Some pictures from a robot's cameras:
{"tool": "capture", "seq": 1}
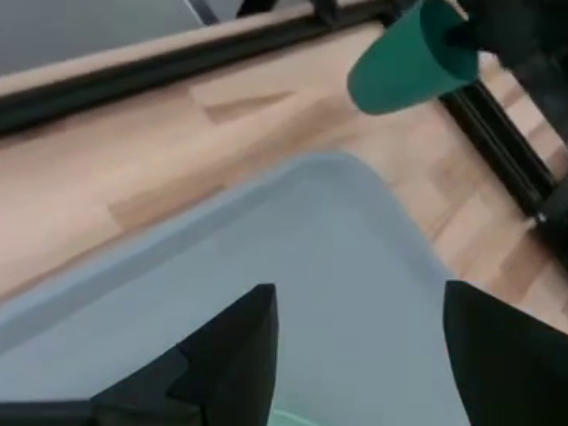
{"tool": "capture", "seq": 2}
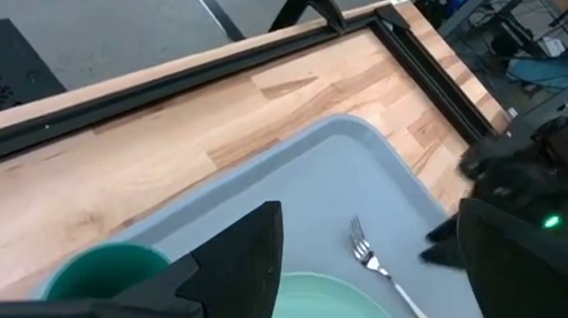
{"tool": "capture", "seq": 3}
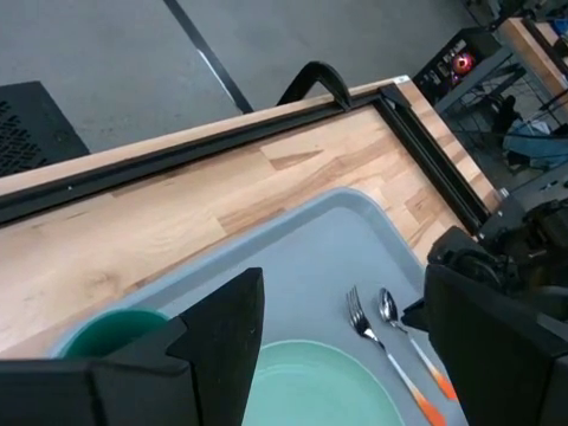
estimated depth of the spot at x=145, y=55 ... 170.8 centimeters.
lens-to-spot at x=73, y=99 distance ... 143.3 centimeters.
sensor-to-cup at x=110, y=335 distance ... 26.6 centimeters.
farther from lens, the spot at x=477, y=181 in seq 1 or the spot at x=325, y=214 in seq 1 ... The spot at x=477, y=181 in seq 1.
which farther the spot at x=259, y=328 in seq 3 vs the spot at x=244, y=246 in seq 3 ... The spot at x=244, y=246 in seq 3.
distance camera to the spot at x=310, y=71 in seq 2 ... 61.2 centimeters.
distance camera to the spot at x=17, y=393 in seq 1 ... 29.0 centimeters.
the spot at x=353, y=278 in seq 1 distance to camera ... 43.0 centimeters.
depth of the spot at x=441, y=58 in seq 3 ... 259.9 centimeters.
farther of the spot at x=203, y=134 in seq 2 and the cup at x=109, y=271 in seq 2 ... The spot at x=203, y=134 in seq 2.
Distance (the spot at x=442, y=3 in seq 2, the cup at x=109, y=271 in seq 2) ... 280.2 centimeters.
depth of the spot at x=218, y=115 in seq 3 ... 172.9 centimeters.
